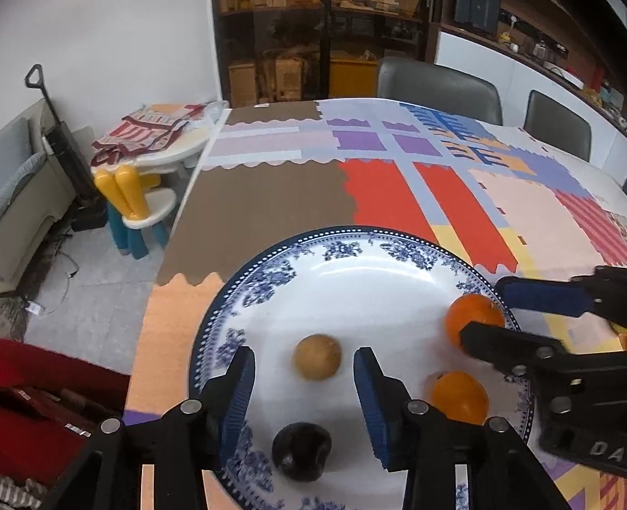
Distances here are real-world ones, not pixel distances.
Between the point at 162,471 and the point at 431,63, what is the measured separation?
0.781 meters

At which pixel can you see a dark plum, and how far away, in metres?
(301,451), 0.101 metres

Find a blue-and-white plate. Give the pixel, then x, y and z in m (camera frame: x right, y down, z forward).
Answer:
(352, 265), at (0.029, 0.007, 0.203)

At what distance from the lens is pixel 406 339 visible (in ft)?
0.546

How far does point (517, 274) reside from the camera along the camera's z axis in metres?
0.212

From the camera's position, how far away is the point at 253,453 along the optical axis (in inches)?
4.38

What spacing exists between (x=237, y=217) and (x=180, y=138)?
951mm

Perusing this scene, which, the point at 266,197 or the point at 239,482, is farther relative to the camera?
the point at 266,197

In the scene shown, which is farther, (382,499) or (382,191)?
(382,191)

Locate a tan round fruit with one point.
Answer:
(317, 357)

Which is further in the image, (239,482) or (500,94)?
(500,94)

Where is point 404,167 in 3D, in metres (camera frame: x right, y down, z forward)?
(0.111, -0.108, 0.322)

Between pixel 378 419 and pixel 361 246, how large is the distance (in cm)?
14.9

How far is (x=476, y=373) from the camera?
5.78 inches

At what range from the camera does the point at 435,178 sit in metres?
0.311

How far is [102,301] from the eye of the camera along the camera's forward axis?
100.7 centimetres

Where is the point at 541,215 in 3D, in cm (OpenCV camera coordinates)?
(30.4, -6.2, 28.4)

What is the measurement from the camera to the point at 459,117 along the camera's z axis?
52.3cm

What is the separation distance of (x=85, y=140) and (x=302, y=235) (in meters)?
1.844

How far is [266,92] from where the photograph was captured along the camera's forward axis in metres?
1.096
